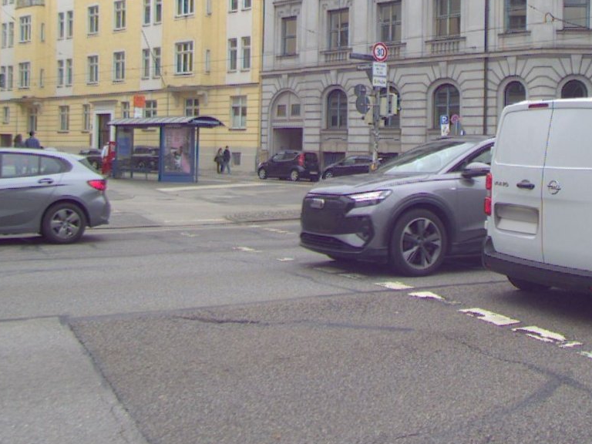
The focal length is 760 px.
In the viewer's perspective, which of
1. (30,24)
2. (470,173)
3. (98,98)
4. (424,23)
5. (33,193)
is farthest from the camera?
(30,24)

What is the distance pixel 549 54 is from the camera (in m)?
34.6

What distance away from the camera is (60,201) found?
12014 millimetres

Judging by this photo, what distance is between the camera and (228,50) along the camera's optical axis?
2005 inches

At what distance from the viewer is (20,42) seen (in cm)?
6664

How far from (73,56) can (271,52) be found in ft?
75.0

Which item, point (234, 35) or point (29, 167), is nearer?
point (29, 167)

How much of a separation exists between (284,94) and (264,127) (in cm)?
258

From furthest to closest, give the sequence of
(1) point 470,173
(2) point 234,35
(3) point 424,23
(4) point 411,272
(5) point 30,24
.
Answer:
(5) point 30,24, (2) point 234,35, (3) point 424,23, (4) point 411,272, (1) point 470,173

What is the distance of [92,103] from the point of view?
200 ft

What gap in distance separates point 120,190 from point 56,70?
56690 millimetres

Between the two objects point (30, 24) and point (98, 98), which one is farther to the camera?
point (30, 24)

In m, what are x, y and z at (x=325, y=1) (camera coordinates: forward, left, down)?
(43.92, -1.78, -12.52)

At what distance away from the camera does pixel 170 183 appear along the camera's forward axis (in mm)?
27746

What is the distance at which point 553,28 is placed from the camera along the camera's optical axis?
1358 inches

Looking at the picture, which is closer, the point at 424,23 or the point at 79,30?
the point at 424,23

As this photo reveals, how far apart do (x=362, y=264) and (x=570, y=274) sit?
372cm

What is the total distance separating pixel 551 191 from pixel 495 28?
32900 millimetres

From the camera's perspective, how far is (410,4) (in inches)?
1558

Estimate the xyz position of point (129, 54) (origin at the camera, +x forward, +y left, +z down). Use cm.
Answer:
(5774, 1254, -1226)

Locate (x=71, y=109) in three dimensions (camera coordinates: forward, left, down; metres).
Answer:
(63.36, 18.43, -8.93)

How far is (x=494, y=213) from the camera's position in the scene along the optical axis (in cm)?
614

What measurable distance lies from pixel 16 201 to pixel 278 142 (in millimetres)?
37556
